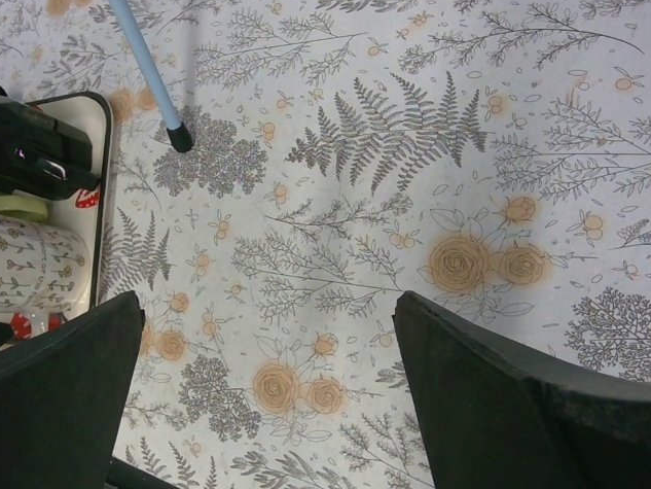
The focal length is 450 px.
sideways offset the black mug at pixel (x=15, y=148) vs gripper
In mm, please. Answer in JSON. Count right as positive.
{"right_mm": -223}
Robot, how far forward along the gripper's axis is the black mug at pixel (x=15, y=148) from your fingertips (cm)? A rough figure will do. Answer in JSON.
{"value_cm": 23}
